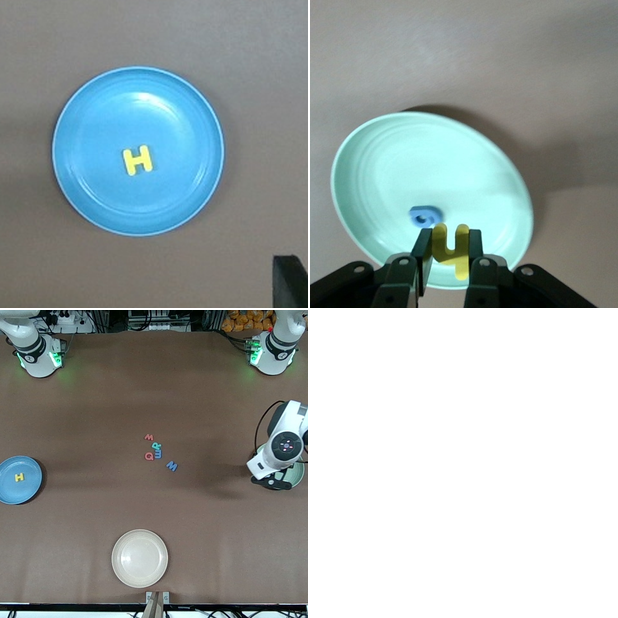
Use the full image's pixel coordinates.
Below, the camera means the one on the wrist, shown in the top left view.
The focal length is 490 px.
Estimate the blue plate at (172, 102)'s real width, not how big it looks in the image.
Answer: 0.200 m
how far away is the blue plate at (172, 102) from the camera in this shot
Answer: 0.581 m
